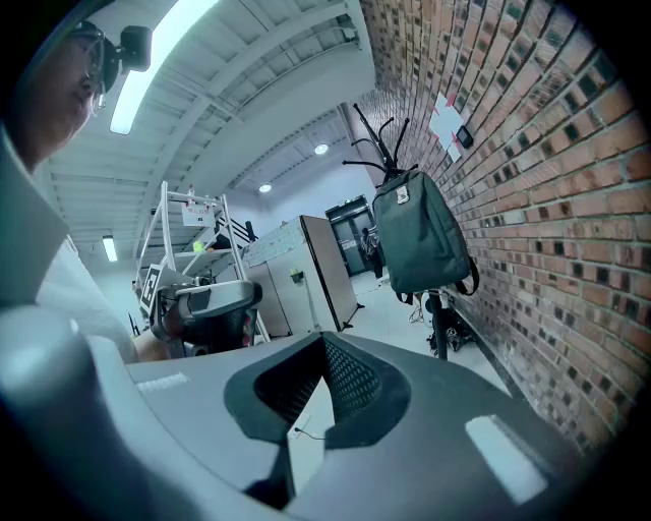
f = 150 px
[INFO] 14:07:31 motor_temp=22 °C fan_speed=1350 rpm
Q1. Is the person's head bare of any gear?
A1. No, it isn't.

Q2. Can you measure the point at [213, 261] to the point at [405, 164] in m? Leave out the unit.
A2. 2.32

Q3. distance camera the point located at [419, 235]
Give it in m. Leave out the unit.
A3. 0.46

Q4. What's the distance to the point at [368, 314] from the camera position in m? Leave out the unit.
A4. 2.52

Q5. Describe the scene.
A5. A wide fisheye view shows a large indoor room with a brick wall on the right and a high white ceiling with lights. A dark green backpack hangs from a black coat stand near the wall, and a person wearing glasses and head-mounted gear is at the left edge. A white frame and large panels stand further back.

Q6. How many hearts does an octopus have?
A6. An octopus has three hearts.

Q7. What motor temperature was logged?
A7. 22 °C

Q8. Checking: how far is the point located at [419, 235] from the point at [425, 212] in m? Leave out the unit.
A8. 0.08

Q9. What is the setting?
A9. It is an indoor workspace with a brick wall and a pale floor.

